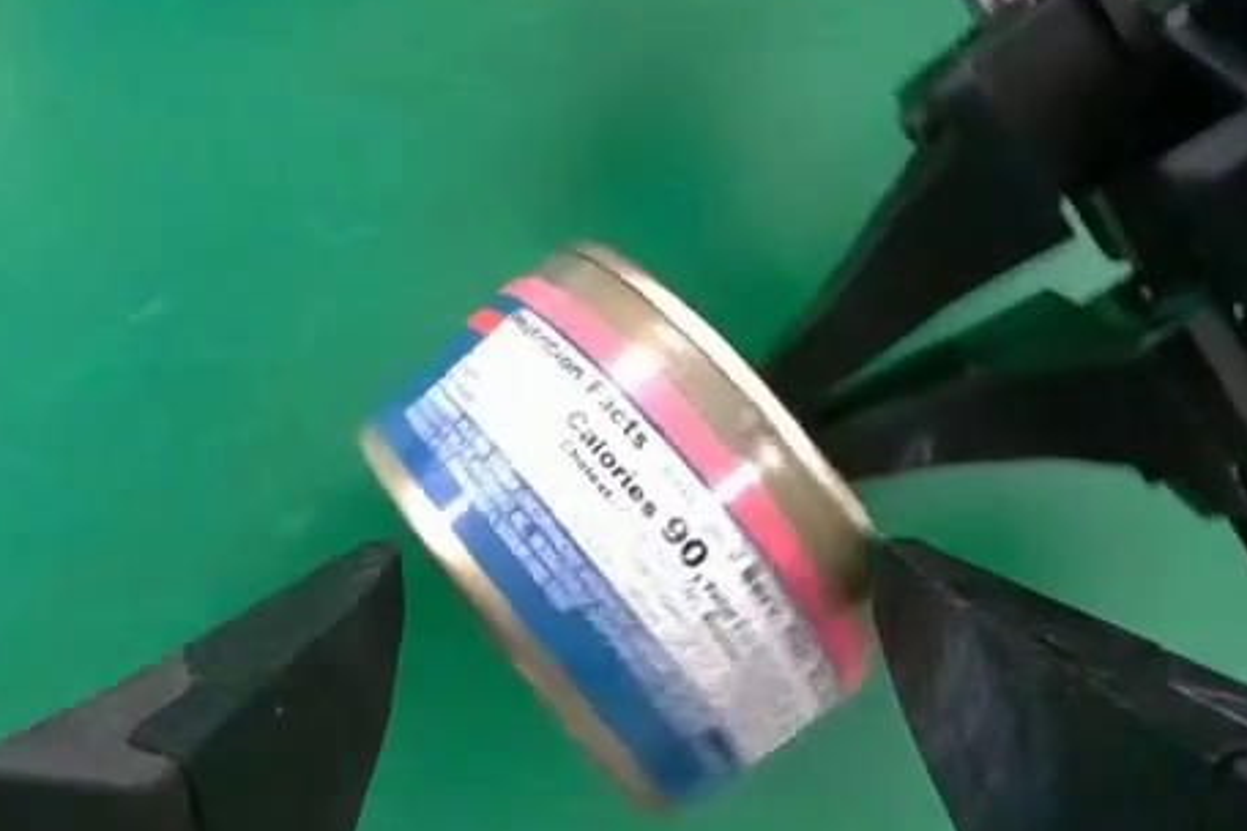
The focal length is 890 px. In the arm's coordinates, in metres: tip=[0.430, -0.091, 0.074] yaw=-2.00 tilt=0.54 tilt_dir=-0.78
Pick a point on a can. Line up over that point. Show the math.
Can: pixel (622, 564)
Where the gripper would land: (645, 575)
Gap right in the image ≈ -0.004 m
Gap up in the image ≈ 0.002 m
Image right, in the arm's axes = (cos(yaw), sin(yaw)) = (cos(-2.00), sin(-2.00)) = (-0.416, -0.909)
Image up, in the arm's axes = (-sin(yaw), cos(yaw)) = (0.909, -0.416)
Move = gap right · image right + gap up · image up = -0.004 · (-0.416, -0.909) + 0.002 · (0.909, -0.416) = (0.003, 0.003) m
Target = tip + move = (0.430, -0.091) + (0.003, 0.003) = (0.433, -0.088) m
Length of the move = √(0.003² + 0.003²) = 0.004 m
Lined up already (within 0.02 m)? 0.004 < 0.02, so yes
